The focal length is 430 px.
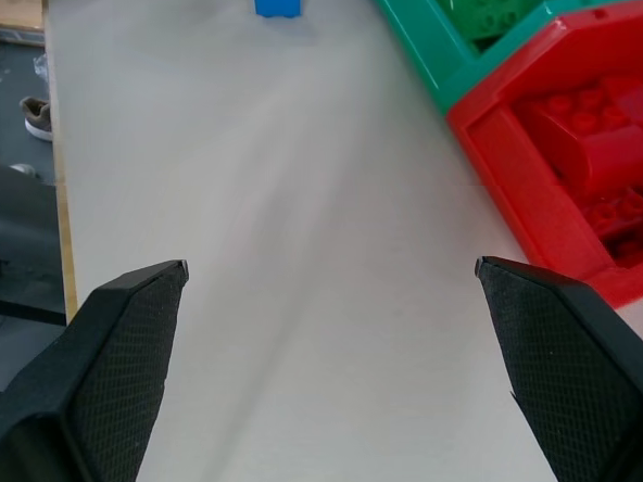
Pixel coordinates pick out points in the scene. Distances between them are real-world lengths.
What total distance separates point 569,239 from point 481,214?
5.4 cm

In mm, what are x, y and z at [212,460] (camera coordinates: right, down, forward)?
(-48, 96, 185)

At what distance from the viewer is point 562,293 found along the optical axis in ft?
0.24

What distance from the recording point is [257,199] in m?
0.24

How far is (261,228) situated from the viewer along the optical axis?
0.776ft

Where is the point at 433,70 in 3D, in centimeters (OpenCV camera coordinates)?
(6.3, -9.6, 23.9)

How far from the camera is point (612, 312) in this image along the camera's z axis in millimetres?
70

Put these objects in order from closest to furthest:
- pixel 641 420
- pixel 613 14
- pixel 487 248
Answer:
pixel 641 420 → pixel 613 14 → pixel 487 248

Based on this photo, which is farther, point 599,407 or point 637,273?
point 637,273

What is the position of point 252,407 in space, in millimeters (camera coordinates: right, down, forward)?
(-31, 76, 194)

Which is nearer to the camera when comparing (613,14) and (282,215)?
(613,14)

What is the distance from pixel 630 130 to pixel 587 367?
17.2cm

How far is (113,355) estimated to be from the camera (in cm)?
6.4

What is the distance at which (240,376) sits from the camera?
0.20 meters

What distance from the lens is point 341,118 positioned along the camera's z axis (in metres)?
0.27

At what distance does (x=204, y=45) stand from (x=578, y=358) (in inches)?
12.19

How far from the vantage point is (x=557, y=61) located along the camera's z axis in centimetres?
18.0

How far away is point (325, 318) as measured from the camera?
21.3 centimetres

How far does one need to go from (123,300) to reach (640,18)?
0.21 m

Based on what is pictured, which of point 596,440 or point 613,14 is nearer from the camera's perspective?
point 596,440

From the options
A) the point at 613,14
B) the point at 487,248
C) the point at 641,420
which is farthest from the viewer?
the point at 487,248

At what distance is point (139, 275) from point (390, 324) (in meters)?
0.15

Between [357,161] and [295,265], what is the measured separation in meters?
0.08
